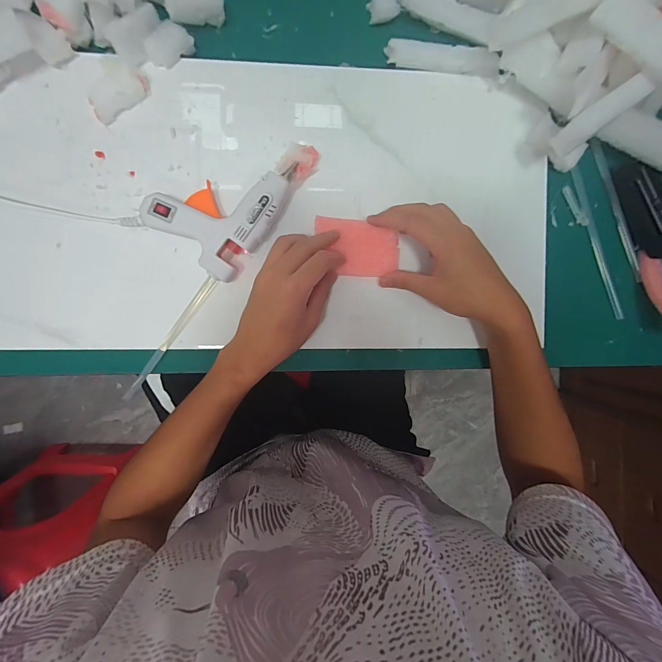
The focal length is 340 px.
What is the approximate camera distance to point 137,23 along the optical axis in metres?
0.322

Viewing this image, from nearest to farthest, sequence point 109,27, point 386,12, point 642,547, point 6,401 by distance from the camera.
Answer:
point 109,27, point 386,12, point 642,547, point 6,401

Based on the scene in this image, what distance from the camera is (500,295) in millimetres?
310

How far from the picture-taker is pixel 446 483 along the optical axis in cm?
114.0

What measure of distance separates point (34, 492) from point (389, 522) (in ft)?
4.400

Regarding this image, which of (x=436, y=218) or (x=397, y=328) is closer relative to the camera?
(x=436, y=218)

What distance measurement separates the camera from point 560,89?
31.5 centimetres

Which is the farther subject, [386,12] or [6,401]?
[6,401]

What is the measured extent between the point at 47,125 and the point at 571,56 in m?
0.512

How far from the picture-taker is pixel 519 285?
15.14 inches

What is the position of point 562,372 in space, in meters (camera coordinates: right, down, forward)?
(0.793, 0.141, 1.151)

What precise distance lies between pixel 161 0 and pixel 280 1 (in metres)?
0.121

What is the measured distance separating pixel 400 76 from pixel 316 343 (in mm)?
299

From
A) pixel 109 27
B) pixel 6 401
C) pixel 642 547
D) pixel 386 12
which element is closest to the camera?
pixel 109 27

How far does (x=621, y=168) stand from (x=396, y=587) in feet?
1.574

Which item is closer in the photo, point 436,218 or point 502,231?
point 436,218

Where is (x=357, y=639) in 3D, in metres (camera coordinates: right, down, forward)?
(0.015, 0.167, 0.182)

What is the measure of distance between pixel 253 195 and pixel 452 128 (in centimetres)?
23.3

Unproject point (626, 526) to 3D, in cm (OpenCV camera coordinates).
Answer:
(81.9, 54.3, 93.2)

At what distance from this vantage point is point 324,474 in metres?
0.355

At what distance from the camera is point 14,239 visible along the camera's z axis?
0.348 meters

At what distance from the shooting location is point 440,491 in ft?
3.681

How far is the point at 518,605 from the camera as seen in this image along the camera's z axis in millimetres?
202
